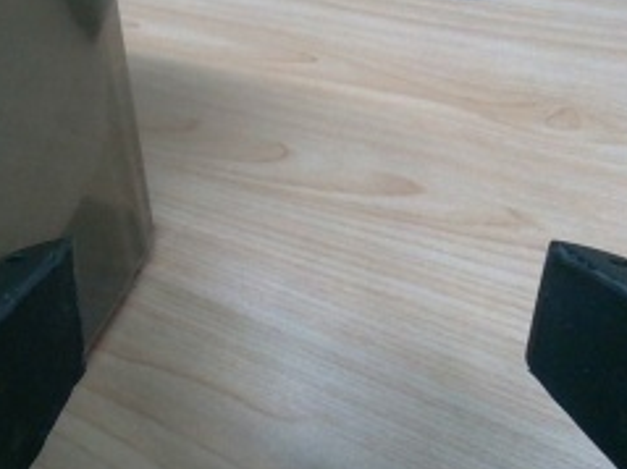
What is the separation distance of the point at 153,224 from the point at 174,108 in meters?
0.067

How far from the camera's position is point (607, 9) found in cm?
28.3

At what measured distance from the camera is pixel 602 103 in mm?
234

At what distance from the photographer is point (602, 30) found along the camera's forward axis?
0.271 m

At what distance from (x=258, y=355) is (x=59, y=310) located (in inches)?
3.28

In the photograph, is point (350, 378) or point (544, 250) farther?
point (544, 250)

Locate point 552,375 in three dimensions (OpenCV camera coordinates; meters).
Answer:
(0.038, 0.023, 0.096)

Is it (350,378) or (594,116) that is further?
(594,116)

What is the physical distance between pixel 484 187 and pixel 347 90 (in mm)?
74

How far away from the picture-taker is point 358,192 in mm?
202

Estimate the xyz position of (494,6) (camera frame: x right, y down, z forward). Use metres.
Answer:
(0.086, -0.110, 0.287)

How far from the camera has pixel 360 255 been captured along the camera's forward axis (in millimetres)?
184

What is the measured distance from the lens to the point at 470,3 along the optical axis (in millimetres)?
289

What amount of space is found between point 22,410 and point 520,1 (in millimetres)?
293

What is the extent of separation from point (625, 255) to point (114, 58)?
0.159 meters

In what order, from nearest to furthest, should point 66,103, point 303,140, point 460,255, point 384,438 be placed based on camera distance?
1. point 66,103
2. point 384,438
3. point 460,255
4. point 303,140

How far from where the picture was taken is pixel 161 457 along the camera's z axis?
5.48 inches

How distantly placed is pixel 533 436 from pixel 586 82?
15.9 centimetres

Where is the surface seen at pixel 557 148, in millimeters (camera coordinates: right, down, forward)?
(87, -31, 217)

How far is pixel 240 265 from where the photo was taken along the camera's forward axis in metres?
0.180

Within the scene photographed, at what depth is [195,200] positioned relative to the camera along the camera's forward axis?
0.200 metres

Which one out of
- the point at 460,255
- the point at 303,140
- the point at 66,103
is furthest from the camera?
the point at 303,140
